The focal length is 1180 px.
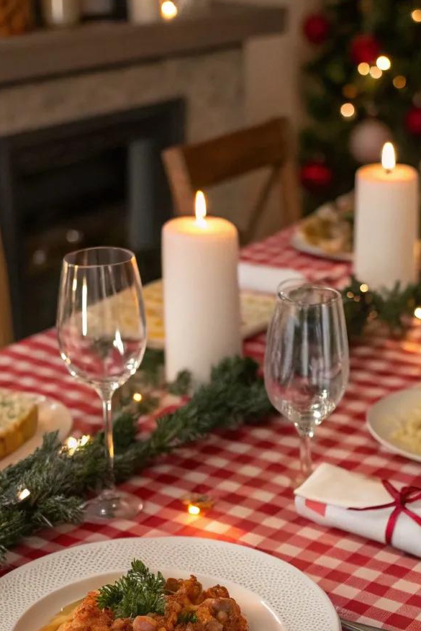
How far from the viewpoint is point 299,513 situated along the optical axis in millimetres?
1187

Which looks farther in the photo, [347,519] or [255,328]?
[255,328]

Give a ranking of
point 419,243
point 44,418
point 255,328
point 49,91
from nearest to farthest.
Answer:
point 44,418 → point 255,328 → point 419,243 → point 49,91

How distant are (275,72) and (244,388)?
3021 mm

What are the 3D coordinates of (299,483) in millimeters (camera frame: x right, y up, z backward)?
(96, -182, -1265)

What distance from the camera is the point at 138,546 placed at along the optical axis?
1054mm

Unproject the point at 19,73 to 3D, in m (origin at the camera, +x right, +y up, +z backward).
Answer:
(-0.47, 0.59, -2.95)

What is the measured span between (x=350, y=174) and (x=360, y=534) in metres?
3.32

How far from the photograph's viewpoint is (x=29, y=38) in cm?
299

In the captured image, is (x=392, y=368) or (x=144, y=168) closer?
(x=392, y=368)

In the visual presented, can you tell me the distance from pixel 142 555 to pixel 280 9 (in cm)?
298

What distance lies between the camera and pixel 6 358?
1657mm

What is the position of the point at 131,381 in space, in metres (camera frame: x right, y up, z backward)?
(-0.10, -0.09, -1.55)

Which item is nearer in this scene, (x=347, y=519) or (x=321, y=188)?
(x=347, y=519)

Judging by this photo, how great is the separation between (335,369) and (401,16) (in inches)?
119

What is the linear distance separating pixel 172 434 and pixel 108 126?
224 cm

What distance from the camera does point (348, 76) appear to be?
4192mm

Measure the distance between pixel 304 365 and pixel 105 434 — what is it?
0.26 m

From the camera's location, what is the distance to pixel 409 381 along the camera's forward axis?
1.55m

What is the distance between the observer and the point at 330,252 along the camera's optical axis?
2053 millimetres

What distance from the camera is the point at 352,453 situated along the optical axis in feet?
4.38

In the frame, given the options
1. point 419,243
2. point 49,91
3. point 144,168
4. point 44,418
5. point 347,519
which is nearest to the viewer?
point 347,519

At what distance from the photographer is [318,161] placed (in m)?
4.14
